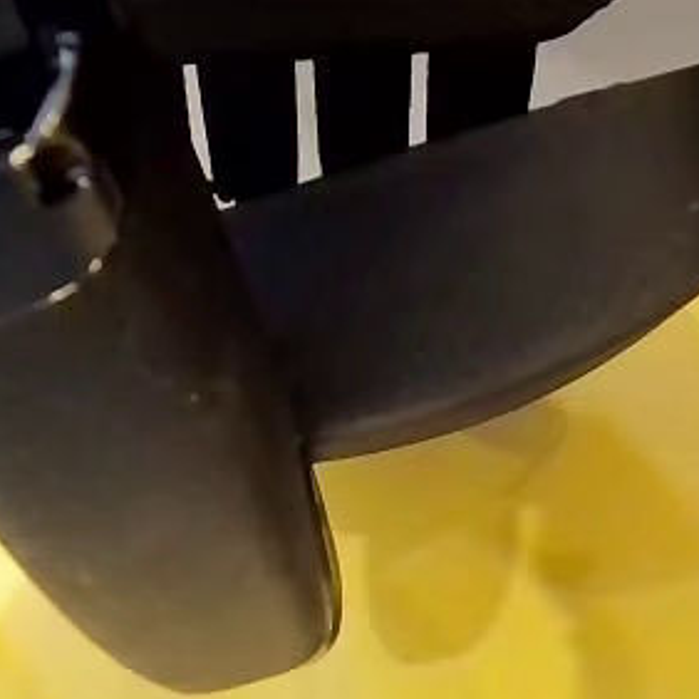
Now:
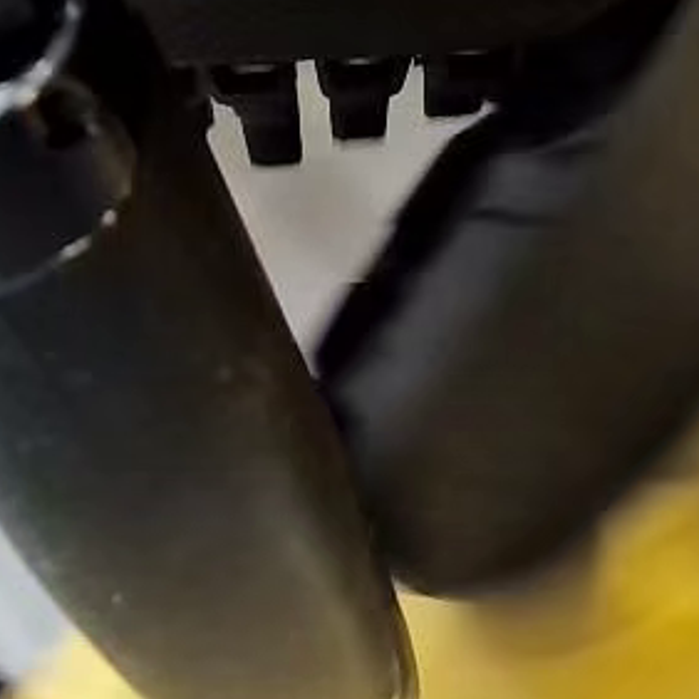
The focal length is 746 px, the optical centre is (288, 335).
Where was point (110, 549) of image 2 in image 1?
on the gripper
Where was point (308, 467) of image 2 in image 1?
on the gripper
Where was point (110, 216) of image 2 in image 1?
on the gripper
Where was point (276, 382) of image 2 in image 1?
on the gripper
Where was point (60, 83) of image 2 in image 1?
on the gripper
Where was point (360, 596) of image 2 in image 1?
on the gripper
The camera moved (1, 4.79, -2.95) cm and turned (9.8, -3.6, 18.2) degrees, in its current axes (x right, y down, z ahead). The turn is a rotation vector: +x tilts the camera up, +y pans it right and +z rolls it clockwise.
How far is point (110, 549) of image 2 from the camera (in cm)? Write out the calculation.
Match in image 1: it moves with the camera, so can't triangulate
Depth by eye ≈ 6.3 cm
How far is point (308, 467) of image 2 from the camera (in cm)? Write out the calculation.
Match in image 1: it moves with the camera, so can't triangulate
Depth by eye ≈ 6.7 cm
